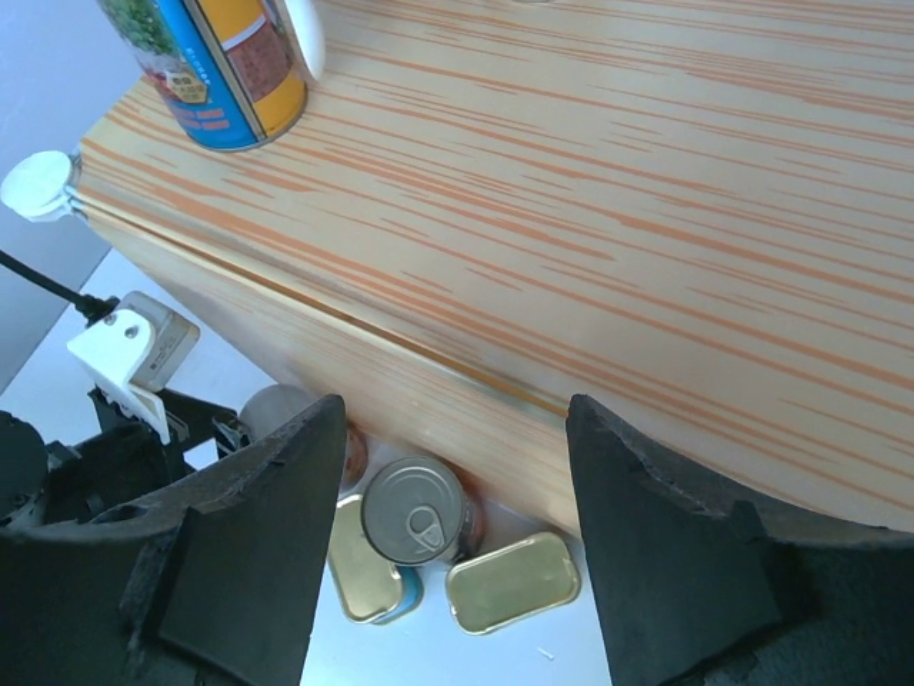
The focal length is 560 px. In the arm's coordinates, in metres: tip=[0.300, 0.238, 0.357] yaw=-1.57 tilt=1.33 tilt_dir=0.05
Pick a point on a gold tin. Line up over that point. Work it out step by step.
Gold tin: pixel (529, 578)
Spot straight below the gripper: (534, 530)
Error right in the image ~ -0.006 m
Error up in the image ~ -0.033 m
Image right, in the arm's axes = (cos(yaw), sin(yaw)) = (cos(-1.57), sin(-1.57)) = (0.001, -1.000)
Image up, in the arm's axes = (-sin(yaw), cos(yaw)) = (1.000, 0.001)
Move = error right * image right + error up * image up = -0.006 * (0.001, -1.000) + (-0.033) * (1.000, 0.001) = (-0.033, 0.006) m
Goal = tip + move = (0.300, 0.238) + (-0.033, 0.006) = (0.267, 0.244) m
Length of the move = sqrt((-0.033)**2 + 0.006**2) = 0.034 m
Lined up already (within 0.02 m)? 0.034 >= 0.02, so no
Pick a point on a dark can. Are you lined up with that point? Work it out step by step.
Dark can: pixel (420, 515)
Spot straight below the gripper: (534, 530)
Error right in the image ~ -0.075 m
Error up in the image ~ 0.007 m
Image right, in the arm's axes = (cos(yaw), sin(yaw)) = (cos(-1.57), sin(-1.57)) = (0.001, -1.000)
Image up, in the arm's axes = (-sin(yaw), cos(yaw)) = (1.000, 0.001)
Move = error right * image right + error up * image up = -0.075 * (0.001, -1.000) + 0.007 * (1.000, 0.001) = (0.007, 0.075) m
Goal = tip + move = (0.300, 0.238) + (0.007, 0.075) = (0.307, 0.313) m
Length of the move = sqrt(0.007**2 + 0.075**2) = 0.075 m
Lined up (within 0.02 m)? 0.075 >= 0.02, so no
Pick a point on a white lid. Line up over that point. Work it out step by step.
White lid: pixel (33, 192)
Spot straight below the gripper: (534, 530)
Error right in the image ~ -0.210 m
Error up in the image ~ 0.129 m
Image right, in the arm's axes = (cos(yaw), sin(yaw)) = (cos(-1.57), sin(-1.57)) = (0.001, -1.000)
Image up, in the arm's axes = (-sin(yaw), cos(yaw)) = (1.000, 0.001)
Move = error right * image right + error up * image up = -0.210 * (0.001, -1.000) + 0.129 * (1.000, 0.001) = (0.129, 0.210) m
Goal = tip + move = (0.300, 0.238) + (0.129, 0.210) = (0.429, 0.448) m
Length of the move = sqrt(0.129**2 + 0.210**2) = 0.246 m
Lined up already (within 0.02 m)? 0.246 >= 0.02, so no
